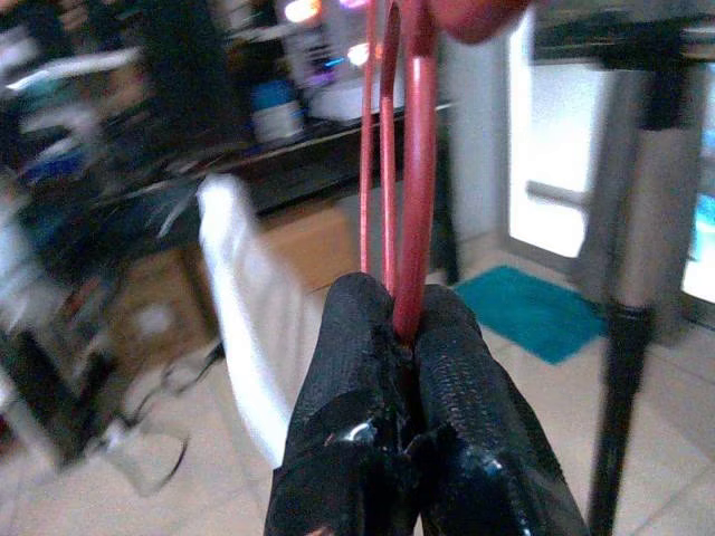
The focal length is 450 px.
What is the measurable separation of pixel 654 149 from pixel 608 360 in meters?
0.159

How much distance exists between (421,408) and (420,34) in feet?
0.172

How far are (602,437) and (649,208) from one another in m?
0.205

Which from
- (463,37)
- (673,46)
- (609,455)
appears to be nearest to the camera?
(463,37)

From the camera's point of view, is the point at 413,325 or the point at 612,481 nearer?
the point at 413,325

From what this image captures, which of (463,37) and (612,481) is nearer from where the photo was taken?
(463,37)

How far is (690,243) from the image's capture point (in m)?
1.008

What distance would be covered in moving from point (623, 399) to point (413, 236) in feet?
1.131

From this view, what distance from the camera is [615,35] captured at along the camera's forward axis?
0.797 ft

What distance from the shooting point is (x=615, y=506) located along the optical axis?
15.42 inches

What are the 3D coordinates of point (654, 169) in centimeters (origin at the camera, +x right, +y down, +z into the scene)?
(17.1, -5.4, 25.7)

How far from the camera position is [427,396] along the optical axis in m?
0.063

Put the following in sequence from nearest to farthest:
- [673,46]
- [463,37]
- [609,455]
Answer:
[463,37] → [673,46] → [609,455]

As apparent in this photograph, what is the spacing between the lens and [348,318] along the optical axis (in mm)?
71

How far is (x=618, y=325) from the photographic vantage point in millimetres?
310

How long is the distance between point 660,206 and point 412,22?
26.6 cm

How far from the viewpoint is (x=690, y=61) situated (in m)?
0.222

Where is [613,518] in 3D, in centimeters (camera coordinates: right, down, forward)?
(22.9, 23.0, 39.9)

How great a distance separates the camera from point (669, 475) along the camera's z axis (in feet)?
2.910

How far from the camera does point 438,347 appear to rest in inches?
2.66

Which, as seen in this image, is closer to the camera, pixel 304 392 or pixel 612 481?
pixel 304 392

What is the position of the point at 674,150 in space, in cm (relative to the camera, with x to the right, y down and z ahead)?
(17.7, -6.3, 24.9)
